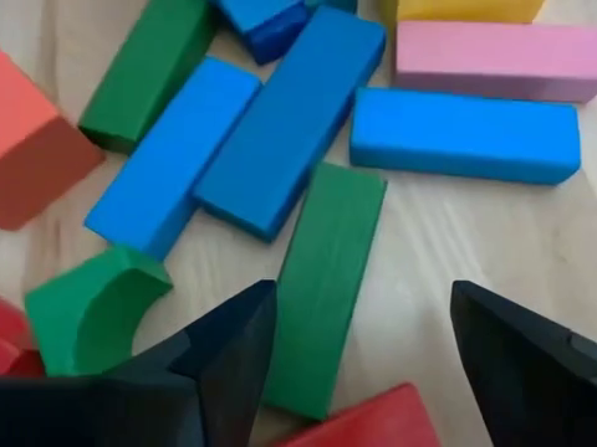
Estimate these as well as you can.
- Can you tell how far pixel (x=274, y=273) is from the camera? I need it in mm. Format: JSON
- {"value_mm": 138}
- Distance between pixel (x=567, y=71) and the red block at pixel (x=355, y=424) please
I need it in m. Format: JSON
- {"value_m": 0.138}
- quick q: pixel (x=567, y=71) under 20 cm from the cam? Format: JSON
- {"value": true}
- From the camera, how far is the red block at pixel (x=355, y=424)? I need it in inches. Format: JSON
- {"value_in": 4.6}
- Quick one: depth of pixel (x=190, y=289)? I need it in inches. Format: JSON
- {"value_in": 5.5}
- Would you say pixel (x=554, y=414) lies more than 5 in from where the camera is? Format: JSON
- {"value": false}
